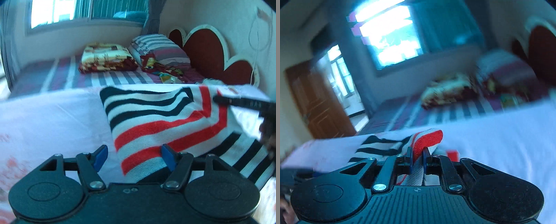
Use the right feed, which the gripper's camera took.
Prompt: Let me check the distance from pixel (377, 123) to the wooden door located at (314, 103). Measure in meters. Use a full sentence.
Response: Measured point to point, pixel (377, 123) and the wooden door located at (314, 103) are 1.55 m apart.

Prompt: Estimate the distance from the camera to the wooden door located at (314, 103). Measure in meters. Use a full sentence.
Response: Measured from the camera, the wooden door located at (314, 103) is 1.74 m away.

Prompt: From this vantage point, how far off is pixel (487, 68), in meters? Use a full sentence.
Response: In camera coordinates, pixel (487, 68) has a depth of 1.01 m.

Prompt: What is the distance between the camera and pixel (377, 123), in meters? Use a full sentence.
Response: Pixel (377, 123) appears at a camera distance of 1.24 m.

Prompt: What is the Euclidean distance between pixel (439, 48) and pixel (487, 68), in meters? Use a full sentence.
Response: Pixel (439, 48) and pixel (487, 68) sit about 0.78 m from each other.

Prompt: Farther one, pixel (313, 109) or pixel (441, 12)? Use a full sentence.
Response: From the camera's viewpoint, the farther of pixel (313, 109) and pixel (441, 12) is pixel (313, 109).

